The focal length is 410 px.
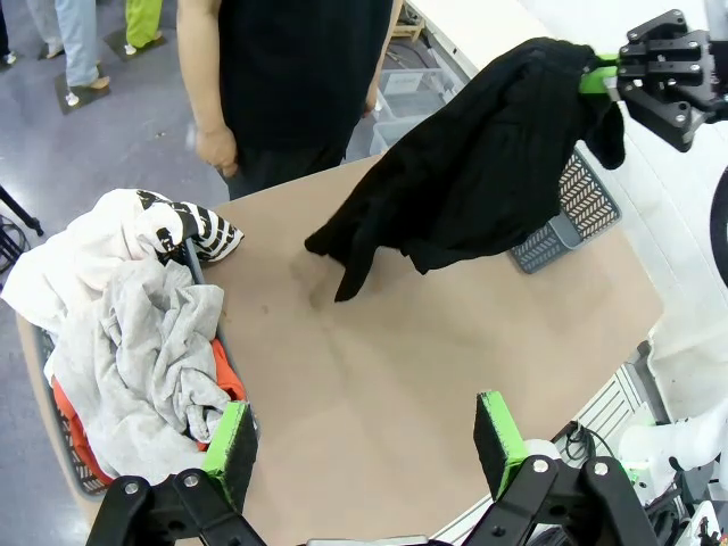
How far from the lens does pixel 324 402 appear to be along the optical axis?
54.5 centimetres

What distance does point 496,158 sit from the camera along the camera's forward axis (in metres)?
0.29

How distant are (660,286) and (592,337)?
4.615ft

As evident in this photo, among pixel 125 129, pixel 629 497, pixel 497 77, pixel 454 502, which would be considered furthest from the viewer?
pixel 125 129

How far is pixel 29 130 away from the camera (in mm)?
1484

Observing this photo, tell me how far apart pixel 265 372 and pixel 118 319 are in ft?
0.77

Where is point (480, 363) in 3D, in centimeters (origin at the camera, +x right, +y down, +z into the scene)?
(18.8, 14.3, 62.8)

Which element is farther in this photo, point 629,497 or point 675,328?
point 675,328

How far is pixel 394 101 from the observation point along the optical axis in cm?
208.4

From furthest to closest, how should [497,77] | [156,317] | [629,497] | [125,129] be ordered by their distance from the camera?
[125,129] > [156,317] > [497,77] > [629,497]

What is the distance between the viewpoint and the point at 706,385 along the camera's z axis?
4.716 ft

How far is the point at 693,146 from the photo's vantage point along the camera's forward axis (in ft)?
4.26

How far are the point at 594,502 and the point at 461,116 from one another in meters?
0.28

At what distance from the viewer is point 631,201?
5.549 feet

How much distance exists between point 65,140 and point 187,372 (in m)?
1.85

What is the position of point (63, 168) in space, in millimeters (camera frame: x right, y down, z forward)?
(-1352, -473, 1465)

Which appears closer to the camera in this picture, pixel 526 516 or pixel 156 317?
pixel 526 516

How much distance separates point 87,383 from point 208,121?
0.51 meters

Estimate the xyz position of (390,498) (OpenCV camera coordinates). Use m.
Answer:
(0.039, 0.311, 0.510)

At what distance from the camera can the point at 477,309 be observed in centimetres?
66.5

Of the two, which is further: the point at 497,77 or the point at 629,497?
the point at 497,77

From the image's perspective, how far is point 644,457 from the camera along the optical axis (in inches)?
27.73

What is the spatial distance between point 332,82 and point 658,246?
1762mm
